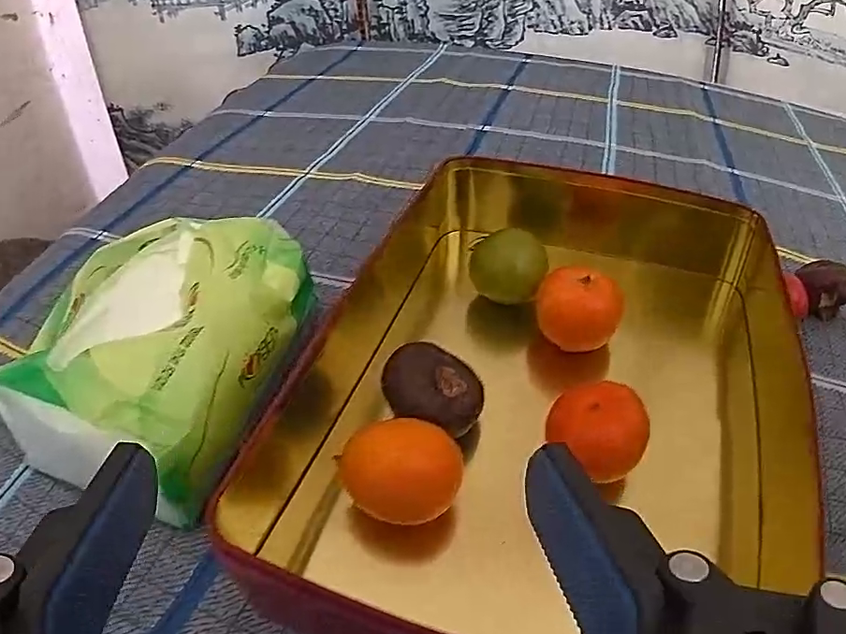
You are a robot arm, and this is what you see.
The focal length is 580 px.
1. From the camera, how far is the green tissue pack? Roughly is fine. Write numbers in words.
twenty centimetres
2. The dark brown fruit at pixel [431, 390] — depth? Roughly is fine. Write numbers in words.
twenty centimetres
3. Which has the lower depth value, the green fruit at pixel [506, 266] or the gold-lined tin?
the gold-lined tin
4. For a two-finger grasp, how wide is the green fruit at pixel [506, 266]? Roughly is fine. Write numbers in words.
four centimetres
